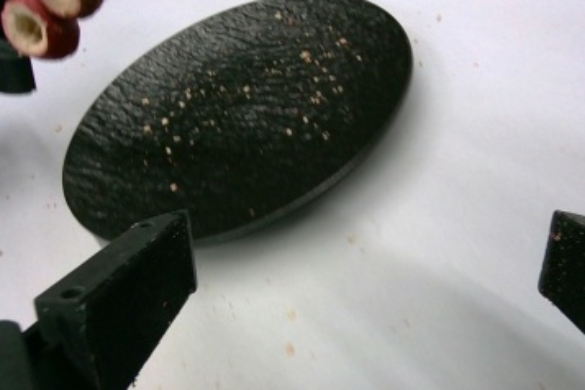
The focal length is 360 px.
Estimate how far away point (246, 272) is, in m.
0.16
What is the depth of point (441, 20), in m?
0.23
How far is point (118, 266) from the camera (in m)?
0.06
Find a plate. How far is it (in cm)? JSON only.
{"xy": [235, 120], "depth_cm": 21.1}
